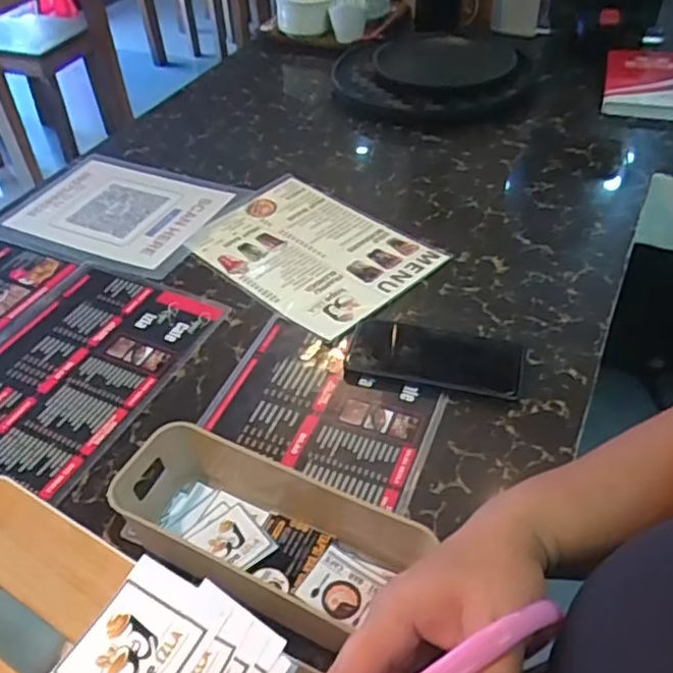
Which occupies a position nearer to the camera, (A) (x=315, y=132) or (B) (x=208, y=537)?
(B) (x=208, y=537)

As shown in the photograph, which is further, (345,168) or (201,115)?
(201,115)

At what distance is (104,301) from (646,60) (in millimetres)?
1187

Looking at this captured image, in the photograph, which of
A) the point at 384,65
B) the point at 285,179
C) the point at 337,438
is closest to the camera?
the point at 337,438

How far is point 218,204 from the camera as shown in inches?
37.39

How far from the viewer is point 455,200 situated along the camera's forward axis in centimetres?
92.6

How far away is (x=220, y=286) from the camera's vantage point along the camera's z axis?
786 millimetres

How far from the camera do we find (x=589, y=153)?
1040 mm

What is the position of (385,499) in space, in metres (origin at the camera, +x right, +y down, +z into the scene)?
(0.042, 0.140, 0.558)

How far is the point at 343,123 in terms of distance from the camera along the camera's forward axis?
1161 millimetres

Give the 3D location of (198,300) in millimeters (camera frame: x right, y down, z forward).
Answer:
(-166, -43, 770)

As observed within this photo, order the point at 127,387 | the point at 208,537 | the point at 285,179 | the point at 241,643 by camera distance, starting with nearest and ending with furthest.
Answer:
1. the point at 241,643
2. the point at 208,537
3. the point at 127,387
4. the point at 285,179

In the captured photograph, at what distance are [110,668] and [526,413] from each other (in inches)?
17.24

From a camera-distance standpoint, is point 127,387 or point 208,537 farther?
point 127,387

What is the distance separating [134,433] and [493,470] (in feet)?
1.109

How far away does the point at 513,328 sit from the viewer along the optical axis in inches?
28.19

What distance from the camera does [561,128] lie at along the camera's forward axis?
1.112 metres

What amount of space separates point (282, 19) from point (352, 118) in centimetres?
63.4

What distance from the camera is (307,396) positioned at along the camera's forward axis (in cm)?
64.8

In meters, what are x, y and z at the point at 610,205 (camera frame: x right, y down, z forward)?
(0.380, -0.183, 0.919)

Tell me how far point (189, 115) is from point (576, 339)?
2.804 ft

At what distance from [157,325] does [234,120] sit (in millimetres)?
600

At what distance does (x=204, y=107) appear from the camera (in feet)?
4.153
